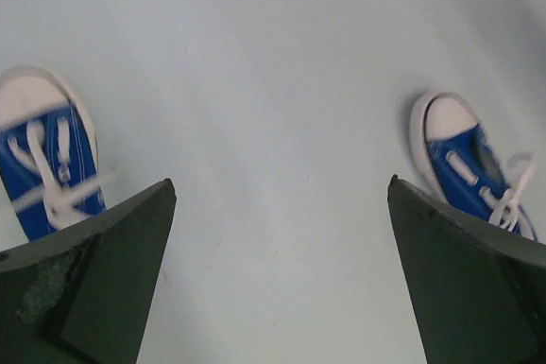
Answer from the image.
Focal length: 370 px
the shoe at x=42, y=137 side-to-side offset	21.9 centimetres to the left
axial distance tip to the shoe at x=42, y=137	13.4 centimetres
